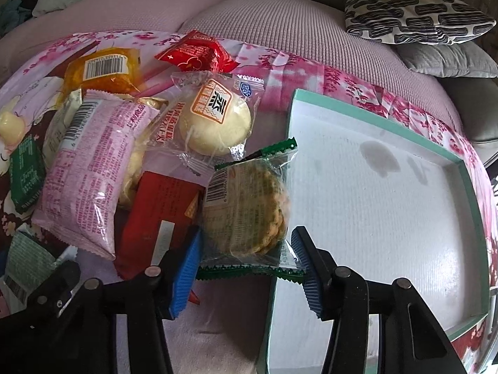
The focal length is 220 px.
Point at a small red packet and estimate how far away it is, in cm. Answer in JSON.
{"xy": [199, 56], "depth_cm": 19.5}
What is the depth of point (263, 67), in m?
0.258
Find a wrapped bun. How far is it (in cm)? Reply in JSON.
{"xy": [216, 116], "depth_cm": 14.3}
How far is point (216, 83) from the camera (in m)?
0.150
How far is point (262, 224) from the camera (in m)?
0.100
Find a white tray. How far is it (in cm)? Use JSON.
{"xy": [381, 207], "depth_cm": 17.0}
